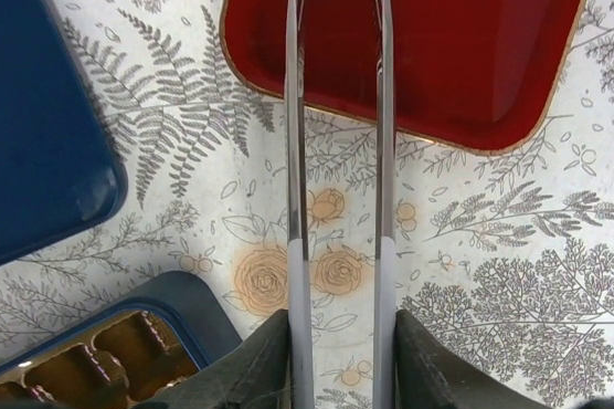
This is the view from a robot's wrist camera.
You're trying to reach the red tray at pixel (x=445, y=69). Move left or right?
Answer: right
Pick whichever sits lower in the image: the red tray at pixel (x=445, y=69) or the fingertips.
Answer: the fingertips
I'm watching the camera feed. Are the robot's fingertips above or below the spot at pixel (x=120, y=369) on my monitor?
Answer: above
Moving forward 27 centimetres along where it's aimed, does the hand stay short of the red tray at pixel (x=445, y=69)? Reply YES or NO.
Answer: NO
